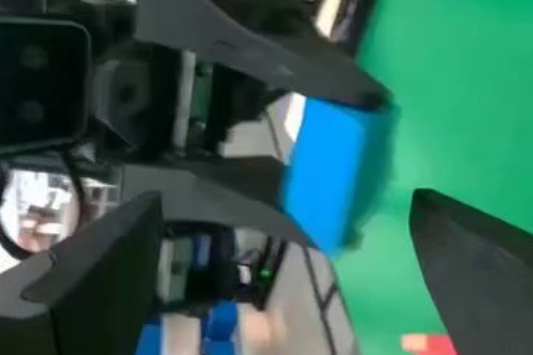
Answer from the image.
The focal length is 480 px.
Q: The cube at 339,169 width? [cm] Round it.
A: 2 cm
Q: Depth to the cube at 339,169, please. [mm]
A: 102 mm
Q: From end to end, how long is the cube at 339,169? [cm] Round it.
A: 3 cm
